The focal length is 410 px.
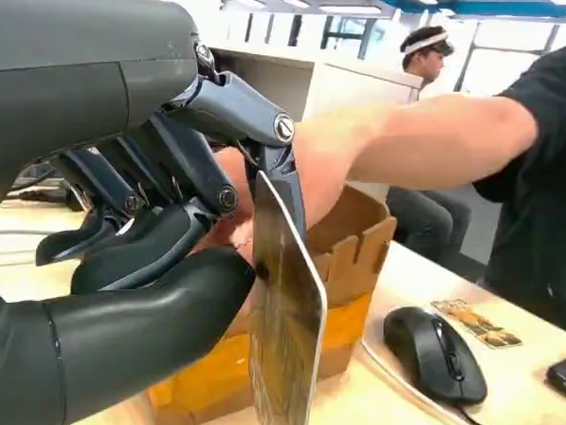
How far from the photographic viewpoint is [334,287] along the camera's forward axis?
0.26m

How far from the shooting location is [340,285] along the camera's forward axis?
10.26 inches

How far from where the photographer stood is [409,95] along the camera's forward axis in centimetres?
58.8

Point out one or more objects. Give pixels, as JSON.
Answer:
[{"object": "card", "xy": [283, 314]}]

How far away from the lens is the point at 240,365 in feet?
0.79
